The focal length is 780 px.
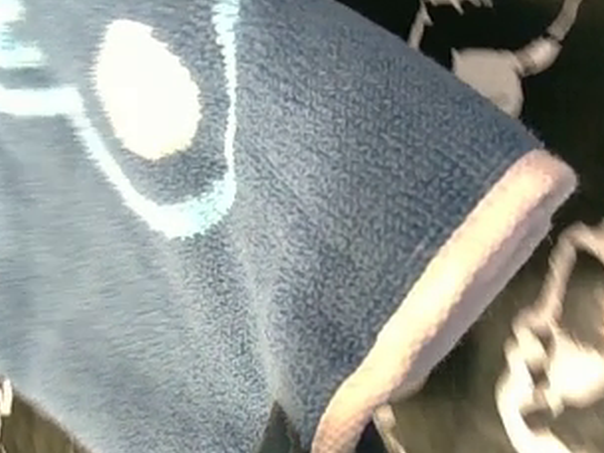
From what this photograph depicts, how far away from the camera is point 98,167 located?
0.175 metres

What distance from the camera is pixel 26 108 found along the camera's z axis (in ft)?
0.610

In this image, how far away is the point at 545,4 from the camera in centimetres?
14.1

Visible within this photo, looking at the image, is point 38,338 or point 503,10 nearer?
point 503,10

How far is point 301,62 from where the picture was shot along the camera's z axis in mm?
129

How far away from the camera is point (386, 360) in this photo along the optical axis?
4.44 inches

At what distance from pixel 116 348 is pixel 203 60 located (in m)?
0.075

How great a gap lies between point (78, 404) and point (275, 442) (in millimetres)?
94

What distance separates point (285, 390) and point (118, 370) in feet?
0.239

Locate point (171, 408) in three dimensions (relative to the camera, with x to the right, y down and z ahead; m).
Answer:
(-0.028, 0.040, 0.168)

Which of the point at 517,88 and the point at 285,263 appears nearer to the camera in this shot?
the point at 285,263

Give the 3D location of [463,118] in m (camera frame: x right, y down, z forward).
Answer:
(0.024, -0.016, 0.118)

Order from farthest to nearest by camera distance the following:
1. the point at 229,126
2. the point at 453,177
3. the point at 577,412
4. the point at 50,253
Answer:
1. the point at 50,253
2. the point at 577,412
3. the point at 229,126
4. the point at 453,177

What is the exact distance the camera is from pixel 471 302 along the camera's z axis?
112mm

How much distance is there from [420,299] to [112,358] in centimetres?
9.7

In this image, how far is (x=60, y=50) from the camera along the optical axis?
0.558 feet

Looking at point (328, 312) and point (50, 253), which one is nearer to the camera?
point (328, 312)

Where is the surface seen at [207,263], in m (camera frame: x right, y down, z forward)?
(-0.018, 0.007, 0.151)

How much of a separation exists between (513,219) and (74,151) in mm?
108

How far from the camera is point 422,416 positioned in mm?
187

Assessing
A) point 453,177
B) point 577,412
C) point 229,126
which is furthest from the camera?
point 577,412

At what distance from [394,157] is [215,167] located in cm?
3.9

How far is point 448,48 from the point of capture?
15.2 cm
